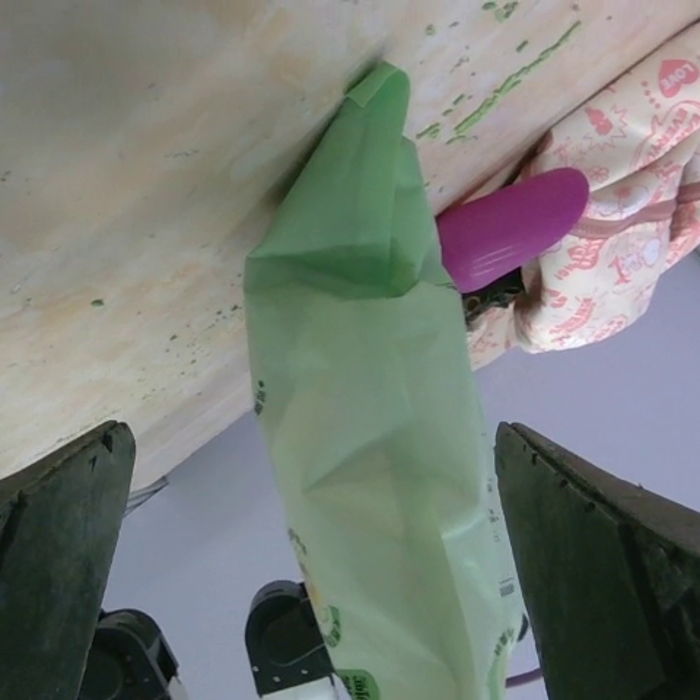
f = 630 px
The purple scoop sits 33 cm from the gripper's fingertips.
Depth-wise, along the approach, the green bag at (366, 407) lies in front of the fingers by 2 cm.
